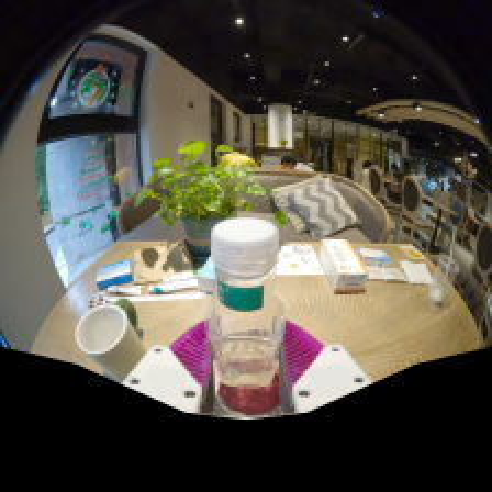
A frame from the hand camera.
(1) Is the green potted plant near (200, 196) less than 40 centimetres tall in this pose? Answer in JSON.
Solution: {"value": true}
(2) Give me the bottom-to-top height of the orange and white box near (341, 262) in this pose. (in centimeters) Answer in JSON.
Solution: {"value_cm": 5.2}
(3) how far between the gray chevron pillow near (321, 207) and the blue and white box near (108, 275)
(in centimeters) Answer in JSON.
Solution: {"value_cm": 116.5}
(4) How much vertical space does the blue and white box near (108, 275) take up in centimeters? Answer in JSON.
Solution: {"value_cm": 3.0}
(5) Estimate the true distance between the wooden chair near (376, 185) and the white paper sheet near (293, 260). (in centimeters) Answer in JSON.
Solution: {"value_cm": 274.2}
